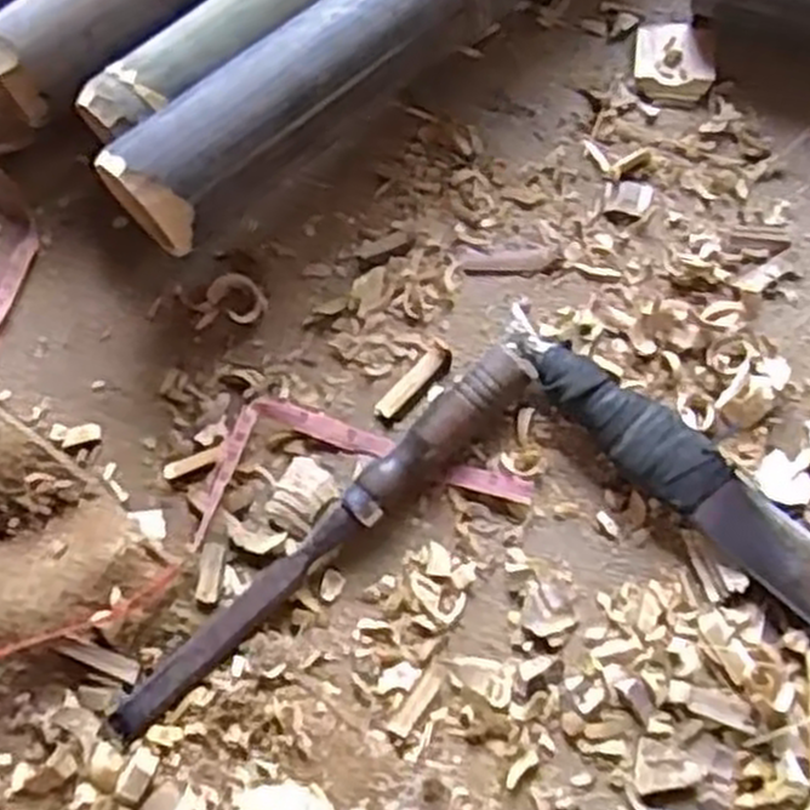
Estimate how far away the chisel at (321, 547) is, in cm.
44.5
